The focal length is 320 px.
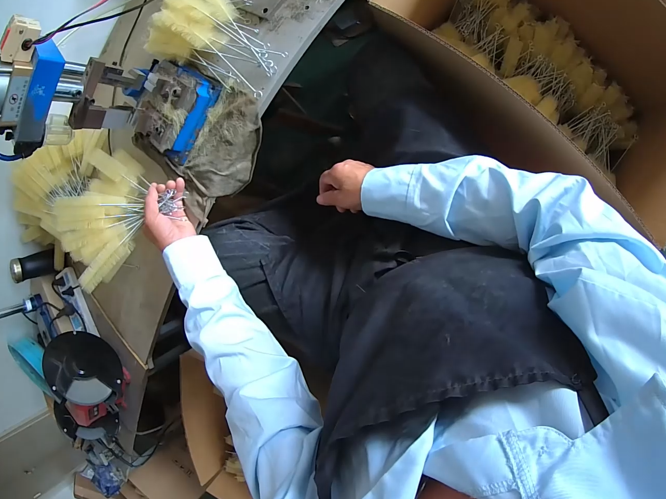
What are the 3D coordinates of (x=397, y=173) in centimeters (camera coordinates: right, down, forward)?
(8.5, -10.1, 41.1)

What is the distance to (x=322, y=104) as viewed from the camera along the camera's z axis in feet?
3.853

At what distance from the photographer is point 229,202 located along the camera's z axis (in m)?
0.913

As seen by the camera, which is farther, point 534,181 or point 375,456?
point 534,181

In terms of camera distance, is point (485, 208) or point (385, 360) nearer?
point (385, 360)

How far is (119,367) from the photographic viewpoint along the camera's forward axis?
65.0 cm

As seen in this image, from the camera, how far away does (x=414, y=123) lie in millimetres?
433

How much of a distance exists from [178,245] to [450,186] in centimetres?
39.3

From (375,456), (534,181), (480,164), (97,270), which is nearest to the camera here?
(375,456)

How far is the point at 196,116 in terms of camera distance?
44.5 cm

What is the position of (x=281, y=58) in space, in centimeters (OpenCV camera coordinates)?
(-7.7, -27.8, 40.2)

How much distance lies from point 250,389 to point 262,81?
1.385 ft

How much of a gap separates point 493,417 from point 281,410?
242 millimetres

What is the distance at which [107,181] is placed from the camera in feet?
1.593

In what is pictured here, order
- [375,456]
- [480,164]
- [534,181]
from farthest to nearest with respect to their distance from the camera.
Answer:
[480,164] > [534,181] > [375,456]

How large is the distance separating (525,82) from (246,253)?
0.687 m

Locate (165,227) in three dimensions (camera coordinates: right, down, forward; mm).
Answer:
(-257, -34, 441)

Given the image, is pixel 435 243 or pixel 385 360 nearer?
pixel 385 360

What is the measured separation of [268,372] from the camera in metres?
0.386

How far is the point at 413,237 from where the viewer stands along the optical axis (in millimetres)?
424

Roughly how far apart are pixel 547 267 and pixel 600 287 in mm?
110

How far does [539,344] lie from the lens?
164 mm

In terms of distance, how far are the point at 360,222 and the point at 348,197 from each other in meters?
0.067
